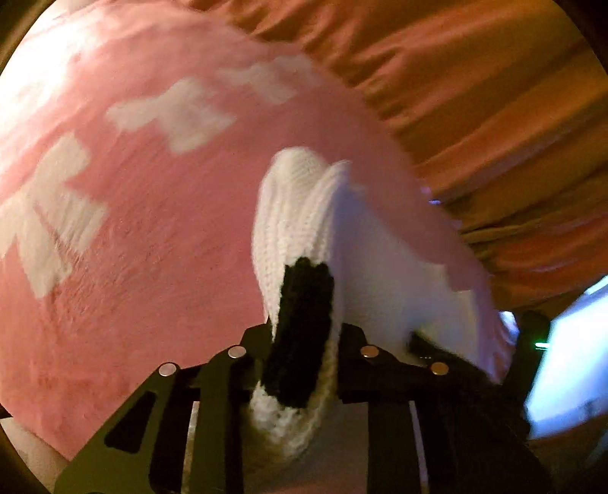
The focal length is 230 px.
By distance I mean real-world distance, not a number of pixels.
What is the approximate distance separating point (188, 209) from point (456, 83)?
0.47 m

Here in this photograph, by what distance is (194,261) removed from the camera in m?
0.14

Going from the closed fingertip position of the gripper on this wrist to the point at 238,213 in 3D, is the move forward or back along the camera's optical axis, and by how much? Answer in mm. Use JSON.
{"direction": "forward", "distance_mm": 35}

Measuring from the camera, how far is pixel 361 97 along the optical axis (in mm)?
403

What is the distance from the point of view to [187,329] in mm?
119

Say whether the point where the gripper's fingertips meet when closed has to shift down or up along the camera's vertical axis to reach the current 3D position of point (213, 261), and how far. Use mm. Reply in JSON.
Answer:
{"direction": "up", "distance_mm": 27}

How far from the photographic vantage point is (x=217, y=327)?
5.12 inches

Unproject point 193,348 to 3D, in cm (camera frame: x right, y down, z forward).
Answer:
(-6.4, 5.8, 11.6)

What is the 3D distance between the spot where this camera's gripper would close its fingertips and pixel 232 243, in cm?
6.6

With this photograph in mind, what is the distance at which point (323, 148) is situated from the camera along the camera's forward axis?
266 millimetres

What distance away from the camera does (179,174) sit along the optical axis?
14.5cm

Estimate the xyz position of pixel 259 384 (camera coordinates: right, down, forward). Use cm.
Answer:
(-1.4, 4.5, 6.7)

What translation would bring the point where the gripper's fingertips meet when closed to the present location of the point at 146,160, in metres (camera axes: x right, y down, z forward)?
(-0.113, -0.098, 0.002)

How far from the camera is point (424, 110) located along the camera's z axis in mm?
364

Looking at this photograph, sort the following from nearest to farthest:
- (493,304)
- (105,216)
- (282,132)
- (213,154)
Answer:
(105,216), (213,154), (282,132), (493,304)

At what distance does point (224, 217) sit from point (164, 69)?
190mm

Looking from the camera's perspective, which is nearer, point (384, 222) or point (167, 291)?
point (167, 291)

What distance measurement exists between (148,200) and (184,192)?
0.086ft

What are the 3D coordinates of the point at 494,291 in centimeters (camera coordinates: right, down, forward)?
(74.7, 16.9, 68.3)

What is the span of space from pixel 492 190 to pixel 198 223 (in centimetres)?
63.1

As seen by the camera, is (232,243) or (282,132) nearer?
(232,243)

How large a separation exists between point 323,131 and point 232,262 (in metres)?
0.22

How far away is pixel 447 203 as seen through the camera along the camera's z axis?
0.50m

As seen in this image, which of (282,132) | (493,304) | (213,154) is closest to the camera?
(213,154)

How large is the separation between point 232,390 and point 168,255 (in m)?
0.10

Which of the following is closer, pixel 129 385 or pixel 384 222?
pixel 129 385

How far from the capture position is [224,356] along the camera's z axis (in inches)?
2.99
